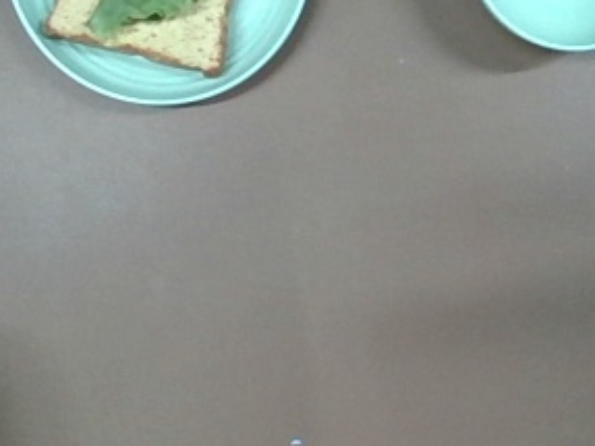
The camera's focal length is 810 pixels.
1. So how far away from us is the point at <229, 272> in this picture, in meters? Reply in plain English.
From where the picture was taken, the point at <229, 272> is about 0.558 m away.
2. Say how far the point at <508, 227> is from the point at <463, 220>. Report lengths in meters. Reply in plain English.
The real-world distance between the point at <508, 227> and the point at <463, 220> is approximately 0.032 m.
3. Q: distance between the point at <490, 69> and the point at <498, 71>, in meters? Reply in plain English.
The distance from the point at <490, 69> to the point at <498, 71> is 0.006 m.
